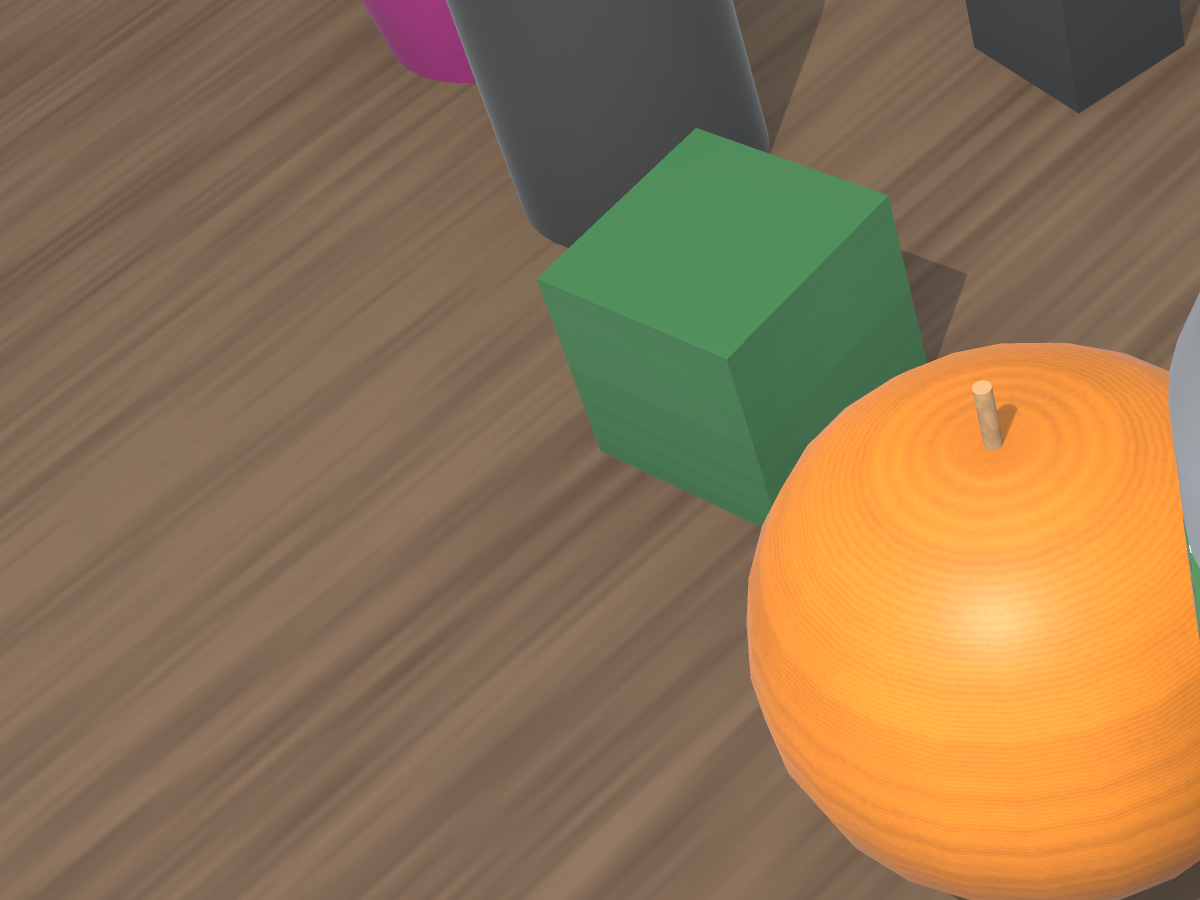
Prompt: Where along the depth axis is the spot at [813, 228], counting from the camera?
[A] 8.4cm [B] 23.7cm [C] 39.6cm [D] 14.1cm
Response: C

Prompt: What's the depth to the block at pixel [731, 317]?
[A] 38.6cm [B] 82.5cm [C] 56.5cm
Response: A

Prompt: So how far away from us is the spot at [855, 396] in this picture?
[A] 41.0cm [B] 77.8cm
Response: A

